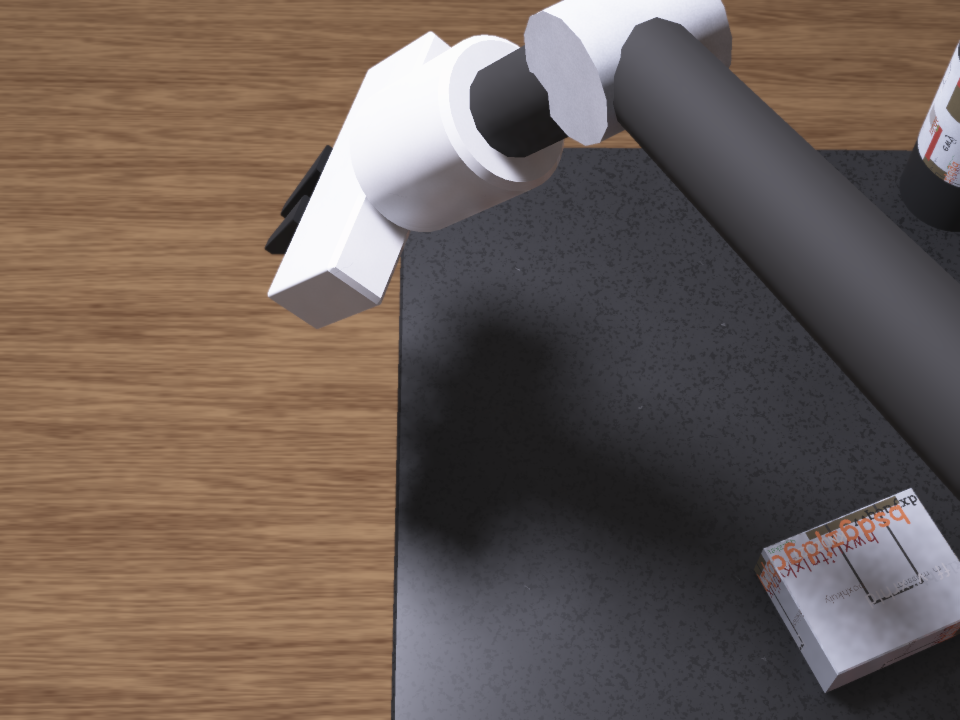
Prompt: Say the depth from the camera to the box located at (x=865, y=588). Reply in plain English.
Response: The box located at (x=865, y=588) lies at roughly 0.70 m from the camera.

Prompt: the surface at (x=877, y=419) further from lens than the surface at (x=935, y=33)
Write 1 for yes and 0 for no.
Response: 0

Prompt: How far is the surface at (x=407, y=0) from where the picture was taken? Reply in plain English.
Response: From the viewpoint of this photo, the surface at (x=407, y=0) is 2.24 m away.

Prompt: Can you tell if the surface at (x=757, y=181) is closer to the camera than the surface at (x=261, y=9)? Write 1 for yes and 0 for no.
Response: 1

